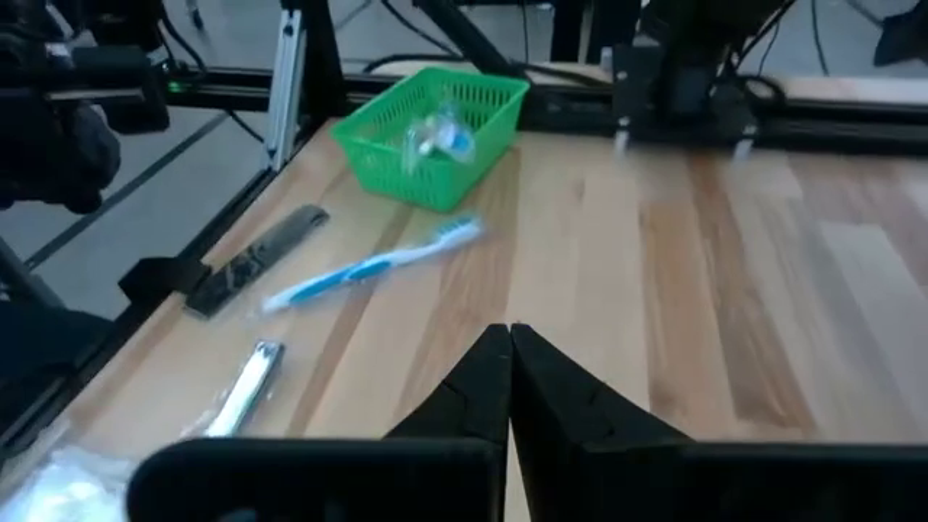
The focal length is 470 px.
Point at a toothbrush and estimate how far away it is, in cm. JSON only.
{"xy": [458, 231], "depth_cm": 35.1}
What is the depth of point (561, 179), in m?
0.412
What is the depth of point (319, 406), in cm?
26.0
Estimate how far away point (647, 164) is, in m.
0.423
